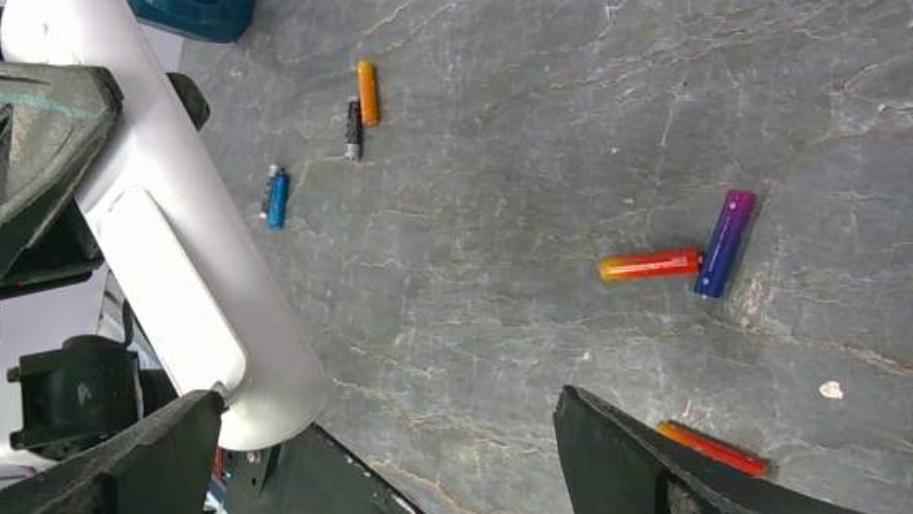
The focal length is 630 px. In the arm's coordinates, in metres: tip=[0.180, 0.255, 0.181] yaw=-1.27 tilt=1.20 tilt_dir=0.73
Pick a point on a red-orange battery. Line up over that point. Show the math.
Red-orange battery: pixel (684, 259)
Where the gripper would land: (681, 400)
Gap right in the picture ≈ 0.010 m
Gap up in the picture ≈ 0.058 m
Picture right, in the arm's axes = (cos(yaw), sin(yaw)) = (cos(-1.27), sin(-1.27)) = (0.296, -0.955)
Picture up, in the arm's axes = (-sin(yaw), cos(yaw)) = (0.955, 0.296)
Move = gap right × picture right + gap up × picture up = 0.010 × (0.296, -0.955) + 0.058 × (0.955, 0.296) = (0.058, 0.008) m
Goal = tip + move = (0.180, 0.255) + (0.058, 0.008) = (0.238, 0.263) m
Distance to move = √(0.058² + 0.008²) = 0.059 m
Lined up already (within 0.02 m)? 0.059 ≥ 0.02, so no
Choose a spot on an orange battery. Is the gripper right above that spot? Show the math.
Orange battery: pixel (366, 71)
Where the gripper would land: (681, 400)
Gap right in the picture ≈ -0.185 m
Gap up in the picture ≈ 0.218 m
Picture right, in the arm's axes = (cos(yaw), sin(yaw)) = (cos(-1.27), sin(-1.27)) = (0.296, -0.955)
Picture up, in the arm's axes = (-sin(yaw), cos(yaw)) = (0.955, 0.296)
Move = gap right × picture right + gap up × picture up = -0.185 × (0.296, -0.955) + 0.218 × (0.955, 0.296) = (0.153, 0.241) m
Goal = tip + move = (0.180, 0.255) + (0.153, 0.241) = (0.333, 0.496) m
Distance to move = √(0.153² + 0.241²) = 0.285 m
Lined up (within 0.02 m)? 0.285 ≥ 0.02, so no
